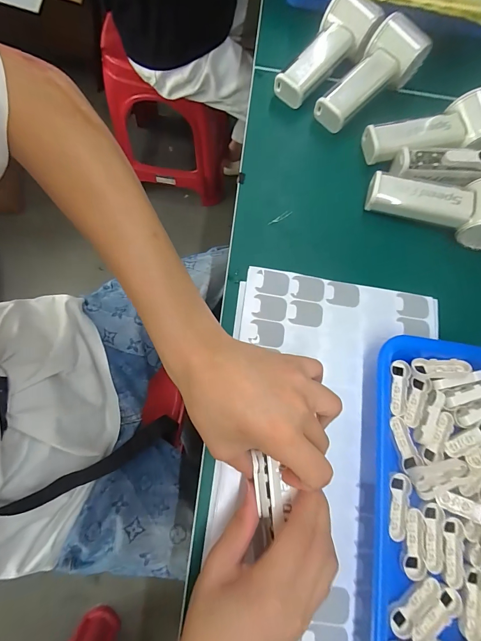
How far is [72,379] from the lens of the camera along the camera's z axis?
40.4 centimetres

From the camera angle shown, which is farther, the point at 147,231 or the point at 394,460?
the point at 394,460

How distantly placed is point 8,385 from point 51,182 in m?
0.261

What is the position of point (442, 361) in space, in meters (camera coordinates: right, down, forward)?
(0.190, 0.038, 0.298)

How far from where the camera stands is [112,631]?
81.5 centimetres

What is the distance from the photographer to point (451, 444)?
287 mm

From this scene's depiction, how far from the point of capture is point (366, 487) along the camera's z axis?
11.15 inches

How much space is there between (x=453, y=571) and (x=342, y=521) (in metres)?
0.094

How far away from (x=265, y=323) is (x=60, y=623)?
3.387 ft

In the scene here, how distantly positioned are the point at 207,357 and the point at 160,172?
3.178ft

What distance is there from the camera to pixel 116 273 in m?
0.222

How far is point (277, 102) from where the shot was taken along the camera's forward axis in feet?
1.272

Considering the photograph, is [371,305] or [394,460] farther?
[371,305]

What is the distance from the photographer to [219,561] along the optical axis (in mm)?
233

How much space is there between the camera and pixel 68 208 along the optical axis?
8.64 inches

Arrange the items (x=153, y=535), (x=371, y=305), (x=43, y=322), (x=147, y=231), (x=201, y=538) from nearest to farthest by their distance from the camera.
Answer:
(x=147, y=231), (x=201, y=538), (x=371, y=305), (x=153, y=535), (x=43, y=322)

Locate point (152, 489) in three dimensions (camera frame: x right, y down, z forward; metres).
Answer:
(-0.119, 0.228, 0.443)

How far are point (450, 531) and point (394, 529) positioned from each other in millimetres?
50

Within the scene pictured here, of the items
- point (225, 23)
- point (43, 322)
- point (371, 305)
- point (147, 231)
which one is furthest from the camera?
point (225, 23)

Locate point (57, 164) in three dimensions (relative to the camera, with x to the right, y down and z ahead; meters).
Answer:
(-0.120, -0.103, 0.207)

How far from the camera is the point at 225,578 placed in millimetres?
225

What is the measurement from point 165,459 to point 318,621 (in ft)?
0.898

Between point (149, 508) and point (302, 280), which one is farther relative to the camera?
point (149, 508)
